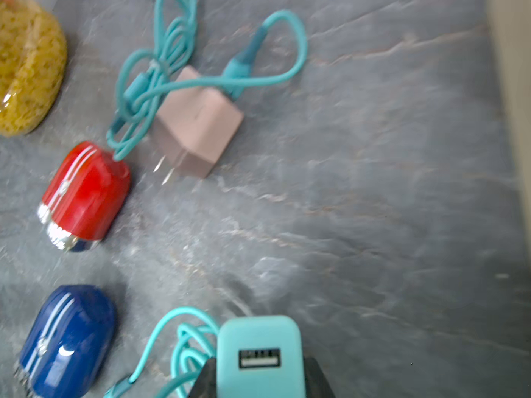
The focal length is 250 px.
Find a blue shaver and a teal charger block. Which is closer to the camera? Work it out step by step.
Blue shaver: at (70, 335), depth ≈ 15.8 cm
Teal charger block: at (259, 360), depth ≈ 7.5 cm
Depths: 7.5 < 15.8
Answer: teal charger block
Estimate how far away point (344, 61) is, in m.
0.135
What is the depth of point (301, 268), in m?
0.128
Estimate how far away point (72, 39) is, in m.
0.280
